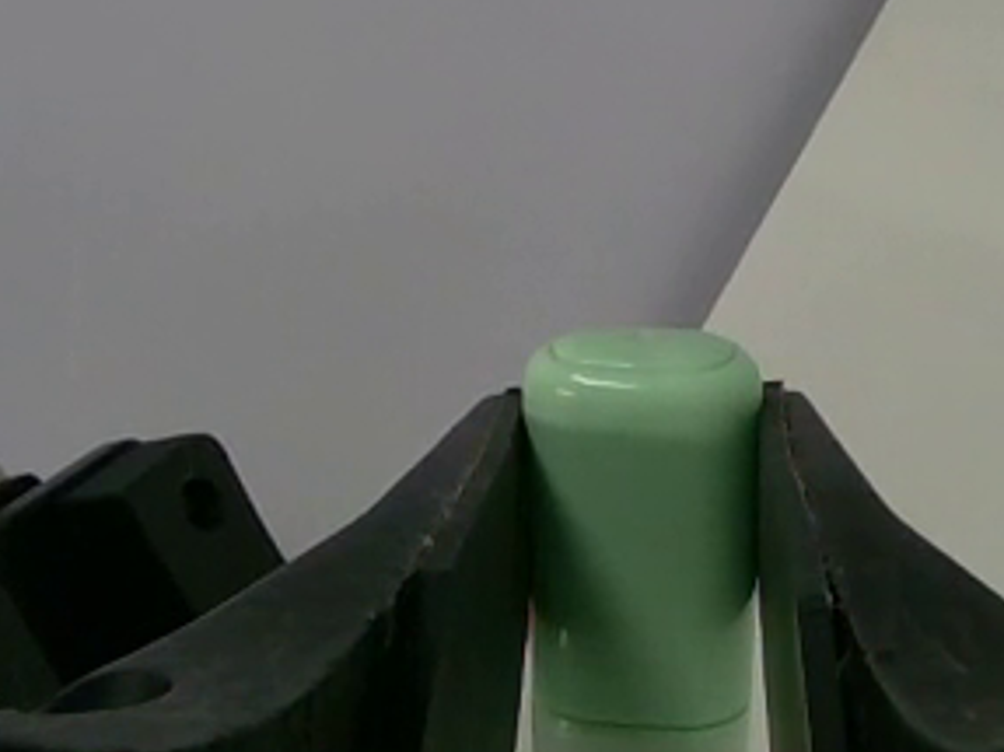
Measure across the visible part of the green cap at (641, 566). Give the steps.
True size: about 4.2 cm
Edge pixels: (641, 330), (641, 725)
Size in the image = 725 - 330 = 395 px
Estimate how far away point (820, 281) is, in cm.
53.5
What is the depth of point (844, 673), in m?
0.08
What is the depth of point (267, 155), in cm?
54.2
